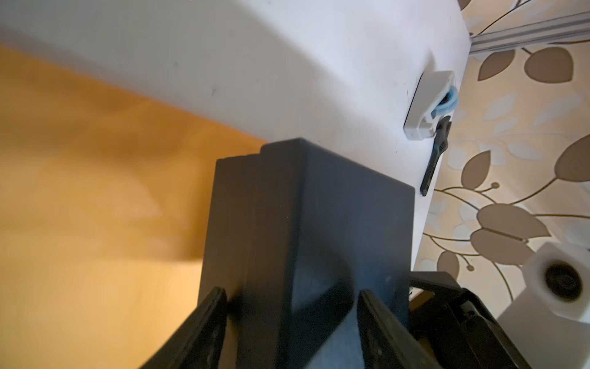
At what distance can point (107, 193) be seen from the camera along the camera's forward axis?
13.2cm

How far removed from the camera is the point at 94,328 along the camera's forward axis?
0.469 feet

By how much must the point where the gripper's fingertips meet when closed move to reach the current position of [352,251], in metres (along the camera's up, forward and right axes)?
(0.021, 0.000, 0.027)

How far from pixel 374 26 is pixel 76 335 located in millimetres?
407

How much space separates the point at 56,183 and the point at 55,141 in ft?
0.073

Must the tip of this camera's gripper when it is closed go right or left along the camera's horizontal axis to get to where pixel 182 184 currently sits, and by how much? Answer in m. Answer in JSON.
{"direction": "left", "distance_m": 0.087}

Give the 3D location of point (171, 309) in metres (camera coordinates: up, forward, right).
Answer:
(-0.101, 0.175, -0.104)

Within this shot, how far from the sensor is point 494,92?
1.864ft

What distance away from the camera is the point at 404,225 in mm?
138

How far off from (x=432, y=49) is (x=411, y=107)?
12.2 centimetres

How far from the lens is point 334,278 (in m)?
0.087

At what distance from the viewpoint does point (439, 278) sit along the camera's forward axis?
0.201m

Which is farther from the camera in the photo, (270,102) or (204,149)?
(270,102)

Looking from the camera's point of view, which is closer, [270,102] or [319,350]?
[319,350]

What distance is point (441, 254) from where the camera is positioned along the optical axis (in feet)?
2.127

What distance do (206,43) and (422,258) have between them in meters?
0.799

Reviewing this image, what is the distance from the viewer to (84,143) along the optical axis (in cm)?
12.0

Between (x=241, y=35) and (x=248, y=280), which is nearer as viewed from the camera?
(x=248, y=280)

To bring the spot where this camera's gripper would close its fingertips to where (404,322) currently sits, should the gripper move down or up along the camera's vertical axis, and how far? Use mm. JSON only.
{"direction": "down", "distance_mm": 38}

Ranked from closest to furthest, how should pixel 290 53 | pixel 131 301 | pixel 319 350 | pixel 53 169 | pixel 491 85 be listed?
pixel 319 350, pixel 53 169, pixel 131 301, pixel 290 53, pixel 491 85

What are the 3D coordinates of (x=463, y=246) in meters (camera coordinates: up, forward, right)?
(-0.174, 0.610, 0.502)

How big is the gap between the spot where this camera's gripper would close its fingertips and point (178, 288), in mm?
131

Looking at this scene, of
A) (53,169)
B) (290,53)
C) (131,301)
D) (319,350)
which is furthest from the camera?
(290,53)

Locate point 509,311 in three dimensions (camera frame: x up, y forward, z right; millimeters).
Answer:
(-93, 161, 169)

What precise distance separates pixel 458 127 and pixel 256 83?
2.286 feet

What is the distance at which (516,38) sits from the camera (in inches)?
20.41
